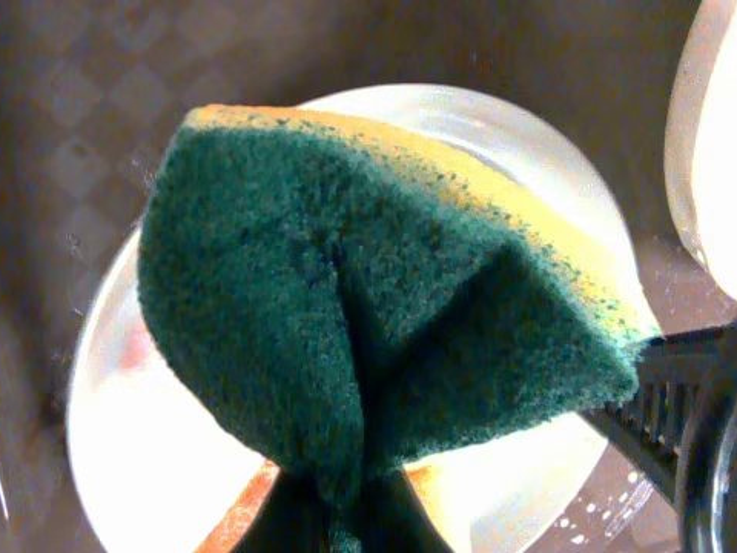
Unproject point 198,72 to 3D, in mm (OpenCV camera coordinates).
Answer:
(-45, -54, 130)

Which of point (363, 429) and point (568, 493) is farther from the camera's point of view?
point (568, 493)

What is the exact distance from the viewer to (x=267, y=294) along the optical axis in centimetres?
6.8

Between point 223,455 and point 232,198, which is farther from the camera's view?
point 223,455

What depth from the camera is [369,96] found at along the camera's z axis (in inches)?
5.63

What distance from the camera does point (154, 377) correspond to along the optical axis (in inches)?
5.82

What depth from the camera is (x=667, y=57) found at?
0.185 m

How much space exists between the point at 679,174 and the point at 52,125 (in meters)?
0.213

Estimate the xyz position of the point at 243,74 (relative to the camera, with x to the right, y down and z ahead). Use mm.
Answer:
(-34, -55, 134)

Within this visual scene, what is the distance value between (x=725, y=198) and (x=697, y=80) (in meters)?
0.053

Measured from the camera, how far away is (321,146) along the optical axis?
66 millimetres

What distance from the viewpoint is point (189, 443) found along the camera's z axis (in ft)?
0.517

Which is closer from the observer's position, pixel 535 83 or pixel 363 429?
pixel 363 429

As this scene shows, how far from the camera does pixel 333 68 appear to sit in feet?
0.469

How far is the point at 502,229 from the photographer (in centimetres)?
6.6

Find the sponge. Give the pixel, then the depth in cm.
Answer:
(376, 292), 6.8 cm

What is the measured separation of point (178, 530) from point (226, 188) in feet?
0.476

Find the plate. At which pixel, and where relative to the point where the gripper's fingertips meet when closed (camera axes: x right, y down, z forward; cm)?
(146,415), offset (-6.3, 0.9, 5.5)

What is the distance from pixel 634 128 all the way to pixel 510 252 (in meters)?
0.156
